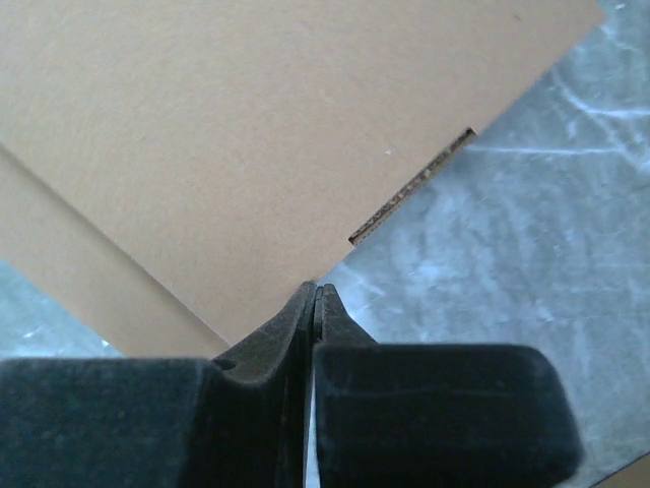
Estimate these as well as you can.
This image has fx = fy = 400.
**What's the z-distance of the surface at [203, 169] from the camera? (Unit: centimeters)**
The depth is 19.1 centimeters.

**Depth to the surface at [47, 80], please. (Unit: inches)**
Close to 7.0 inches.

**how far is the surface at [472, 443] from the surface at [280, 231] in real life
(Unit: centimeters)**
Roughly 17.4 centimeters in a straight line.

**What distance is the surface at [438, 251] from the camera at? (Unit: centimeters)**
It's 21.9 centimeters away.

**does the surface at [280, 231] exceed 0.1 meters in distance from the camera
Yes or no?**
yes

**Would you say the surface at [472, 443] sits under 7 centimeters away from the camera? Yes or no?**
yes

